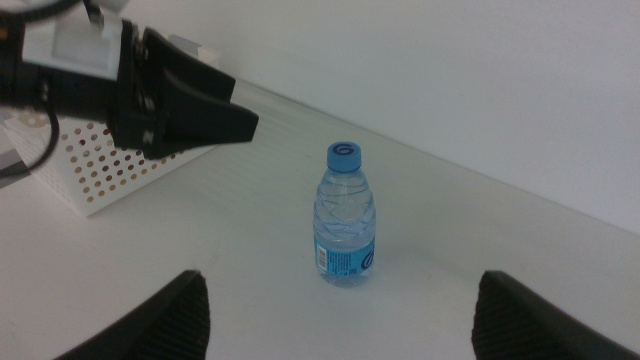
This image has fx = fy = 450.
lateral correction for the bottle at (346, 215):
right
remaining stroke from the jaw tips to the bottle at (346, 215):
29.8 centimetres
